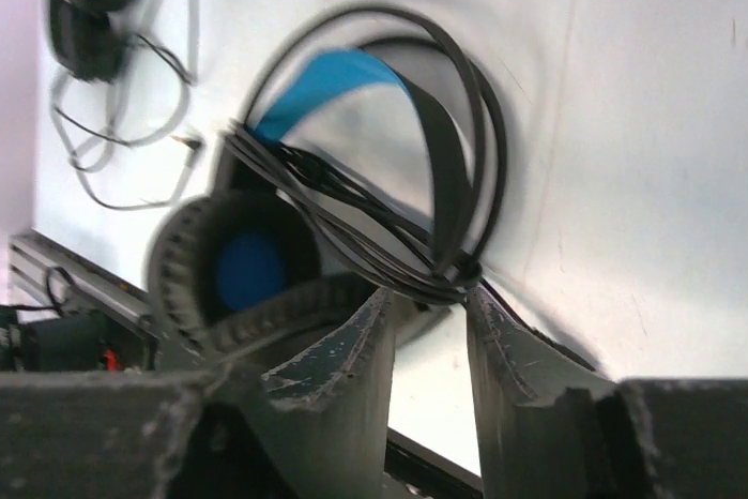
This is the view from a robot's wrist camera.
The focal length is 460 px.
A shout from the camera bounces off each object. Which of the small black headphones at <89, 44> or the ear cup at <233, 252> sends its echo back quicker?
The ear cup

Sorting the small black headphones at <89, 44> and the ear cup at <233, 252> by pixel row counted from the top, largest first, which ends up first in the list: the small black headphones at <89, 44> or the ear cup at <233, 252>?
The ear cup

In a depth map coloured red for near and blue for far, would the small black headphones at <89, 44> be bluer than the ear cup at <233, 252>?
Yes

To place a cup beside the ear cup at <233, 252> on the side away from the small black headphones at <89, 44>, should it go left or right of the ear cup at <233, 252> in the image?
Right

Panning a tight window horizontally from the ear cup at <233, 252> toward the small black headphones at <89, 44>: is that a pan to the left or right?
Left

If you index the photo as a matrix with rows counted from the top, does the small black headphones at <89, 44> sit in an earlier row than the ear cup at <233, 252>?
Yes

